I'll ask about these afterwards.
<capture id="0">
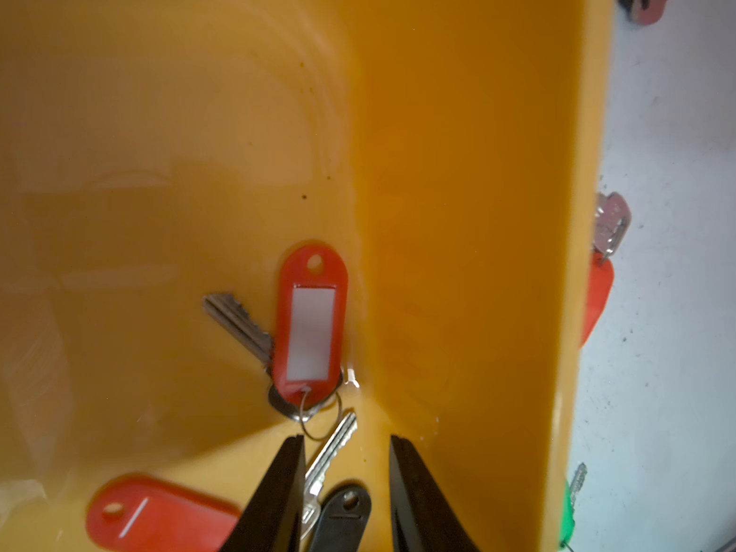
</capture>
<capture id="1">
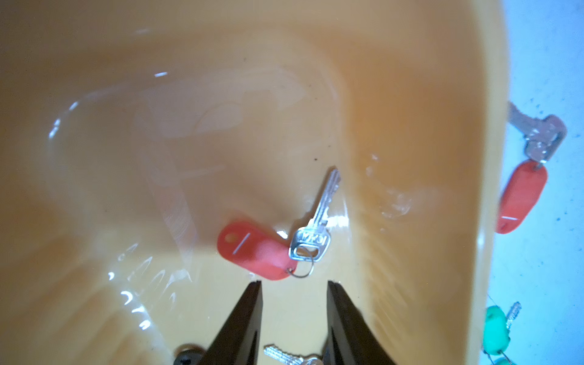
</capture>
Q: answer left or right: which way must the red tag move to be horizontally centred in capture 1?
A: Left
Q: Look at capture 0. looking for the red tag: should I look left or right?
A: Left
